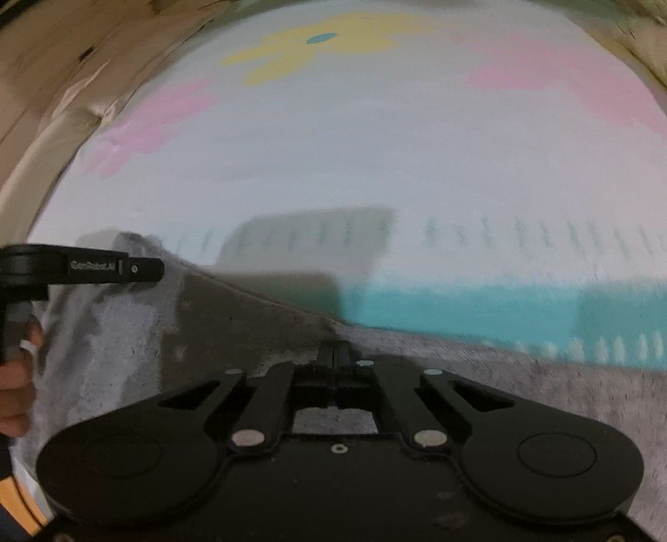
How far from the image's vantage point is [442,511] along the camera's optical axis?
0.127ft

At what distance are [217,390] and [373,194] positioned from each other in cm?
17.2

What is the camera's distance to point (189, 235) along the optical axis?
247mm

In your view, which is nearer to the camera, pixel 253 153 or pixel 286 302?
pixel 286 302

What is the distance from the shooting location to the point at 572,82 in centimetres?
24.3

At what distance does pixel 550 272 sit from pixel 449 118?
0.563 feet

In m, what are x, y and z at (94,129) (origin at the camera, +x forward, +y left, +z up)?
(0.511, 0.603, 0.377)

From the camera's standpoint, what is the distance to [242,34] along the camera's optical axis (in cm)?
50.6

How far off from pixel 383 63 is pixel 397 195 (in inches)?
9.59

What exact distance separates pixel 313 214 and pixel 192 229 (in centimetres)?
11.7

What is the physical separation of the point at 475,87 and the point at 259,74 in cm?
30.6

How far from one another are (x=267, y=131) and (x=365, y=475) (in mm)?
330

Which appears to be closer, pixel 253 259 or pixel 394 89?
pixel 253 259

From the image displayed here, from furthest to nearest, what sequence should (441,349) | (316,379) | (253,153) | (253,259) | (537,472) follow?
(253,153) → (253,259) → (441,349) → (316,379) → (537,472)

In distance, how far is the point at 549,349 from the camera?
0.143 m

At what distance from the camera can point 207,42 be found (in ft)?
1.810

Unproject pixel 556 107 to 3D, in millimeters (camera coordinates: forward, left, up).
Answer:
(228, -224, 183)

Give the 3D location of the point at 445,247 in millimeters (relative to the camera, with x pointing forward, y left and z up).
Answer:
(182, -64, 22)

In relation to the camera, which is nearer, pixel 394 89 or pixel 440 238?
pixel 440 238

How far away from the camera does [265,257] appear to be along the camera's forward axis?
20.5 cm

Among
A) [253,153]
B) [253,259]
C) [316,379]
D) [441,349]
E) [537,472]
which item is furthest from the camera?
[253,153]

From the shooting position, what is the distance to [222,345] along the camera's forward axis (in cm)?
17.3

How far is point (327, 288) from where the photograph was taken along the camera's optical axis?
0.186 meters
